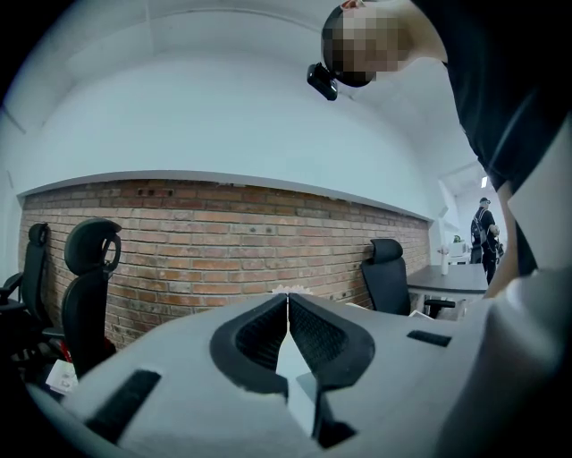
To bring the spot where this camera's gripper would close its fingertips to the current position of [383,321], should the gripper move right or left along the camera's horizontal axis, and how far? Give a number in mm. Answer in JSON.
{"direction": "right", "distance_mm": 47}

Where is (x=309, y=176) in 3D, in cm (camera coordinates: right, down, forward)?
(13.1, -28.0, 69.8)

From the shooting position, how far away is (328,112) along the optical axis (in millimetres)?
905

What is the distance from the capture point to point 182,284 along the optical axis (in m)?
0.52

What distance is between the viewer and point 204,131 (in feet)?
1.76

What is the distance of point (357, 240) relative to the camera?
3.056ft

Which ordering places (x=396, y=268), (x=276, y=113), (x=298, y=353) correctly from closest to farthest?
(x=298, y=353) → (x=276, y=113) → (x=396, y=268)

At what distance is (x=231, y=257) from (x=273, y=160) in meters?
0.53

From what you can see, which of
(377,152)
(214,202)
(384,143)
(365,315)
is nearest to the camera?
(365,315)

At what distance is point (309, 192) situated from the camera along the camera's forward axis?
2.554ft

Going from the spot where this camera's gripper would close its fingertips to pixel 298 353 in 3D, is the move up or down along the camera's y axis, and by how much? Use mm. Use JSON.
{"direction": "down", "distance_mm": 359}

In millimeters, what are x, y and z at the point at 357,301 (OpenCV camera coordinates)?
(527, 531, 844)

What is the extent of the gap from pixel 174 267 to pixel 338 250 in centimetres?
94.0

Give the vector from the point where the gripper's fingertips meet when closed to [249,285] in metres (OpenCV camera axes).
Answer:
(-0.187, 0.235, 0.523)

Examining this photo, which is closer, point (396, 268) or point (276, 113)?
point (276, 113)

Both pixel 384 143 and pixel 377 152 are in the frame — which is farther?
pixel 384 143

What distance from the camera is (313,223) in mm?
820

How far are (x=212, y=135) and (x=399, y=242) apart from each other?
5.873 feet

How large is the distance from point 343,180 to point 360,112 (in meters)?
1.19

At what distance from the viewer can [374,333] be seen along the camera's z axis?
49mm

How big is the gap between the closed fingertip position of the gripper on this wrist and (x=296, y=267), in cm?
64.8

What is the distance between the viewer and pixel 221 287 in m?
0.59

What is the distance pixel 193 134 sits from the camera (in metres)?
0.52

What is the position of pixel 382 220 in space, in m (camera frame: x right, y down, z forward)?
(0.907, -0.072, 1.097)

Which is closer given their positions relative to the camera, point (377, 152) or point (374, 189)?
point (374, 189)

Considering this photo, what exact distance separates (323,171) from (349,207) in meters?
0.37

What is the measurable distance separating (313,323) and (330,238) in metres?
0.82
